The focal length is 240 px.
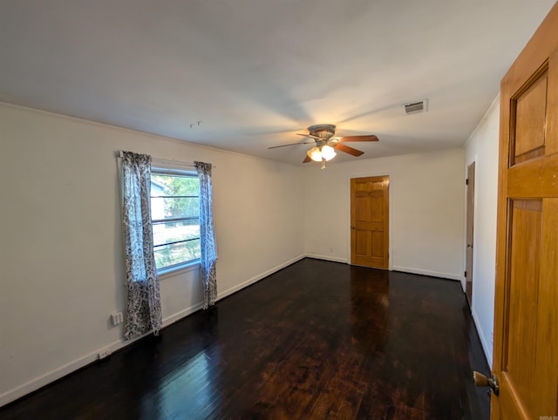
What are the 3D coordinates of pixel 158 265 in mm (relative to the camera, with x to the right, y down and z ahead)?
(-1561, 716, 3076)

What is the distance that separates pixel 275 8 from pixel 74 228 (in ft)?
8.42

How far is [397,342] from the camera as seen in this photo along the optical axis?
2641mm

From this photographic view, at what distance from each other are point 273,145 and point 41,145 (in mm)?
2502

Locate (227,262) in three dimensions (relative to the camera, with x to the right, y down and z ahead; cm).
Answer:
(-85, 88, 398)

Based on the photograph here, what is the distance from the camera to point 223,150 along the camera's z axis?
383 centimetres

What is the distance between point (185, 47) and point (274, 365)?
2.65 meters

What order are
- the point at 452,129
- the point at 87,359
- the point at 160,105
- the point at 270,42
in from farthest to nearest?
the point at 452,129 → the point at 87,359 → the point at 160,105 → the point at 270,42

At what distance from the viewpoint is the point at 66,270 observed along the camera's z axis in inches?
88.7

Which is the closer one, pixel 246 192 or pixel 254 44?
pixel 254 44

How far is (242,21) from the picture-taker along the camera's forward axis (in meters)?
1.08

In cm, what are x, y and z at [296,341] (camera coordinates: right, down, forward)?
(19, 150, 271)

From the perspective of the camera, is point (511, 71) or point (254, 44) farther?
point (254, 44)

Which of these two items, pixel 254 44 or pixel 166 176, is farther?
pixel 166 176

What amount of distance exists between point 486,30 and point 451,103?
3.36 feet

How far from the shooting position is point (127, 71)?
1.48 m

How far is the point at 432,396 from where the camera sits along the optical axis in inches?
75.1

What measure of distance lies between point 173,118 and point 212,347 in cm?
246

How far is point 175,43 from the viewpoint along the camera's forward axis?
1221 millimetres

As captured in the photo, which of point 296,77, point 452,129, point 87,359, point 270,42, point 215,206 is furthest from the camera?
point 215,206

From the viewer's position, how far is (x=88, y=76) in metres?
1.53

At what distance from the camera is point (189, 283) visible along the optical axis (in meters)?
3.40

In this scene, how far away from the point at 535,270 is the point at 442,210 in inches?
172
